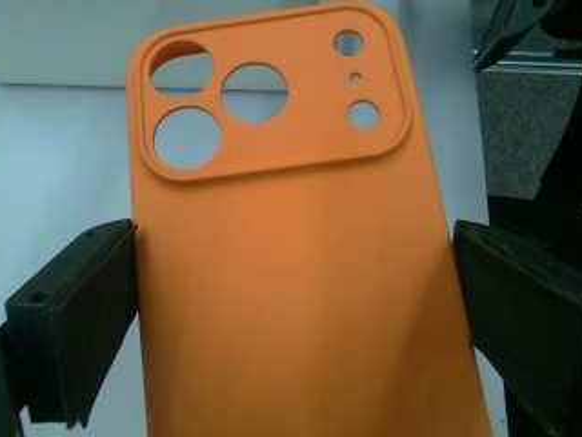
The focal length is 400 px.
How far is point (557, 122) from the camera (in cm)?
91.6
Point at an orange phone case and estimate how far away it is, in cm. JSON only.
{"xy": [304, 325], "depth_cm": 8.2}
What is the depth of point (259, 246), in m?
0.087
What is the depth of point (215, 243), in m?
0.088
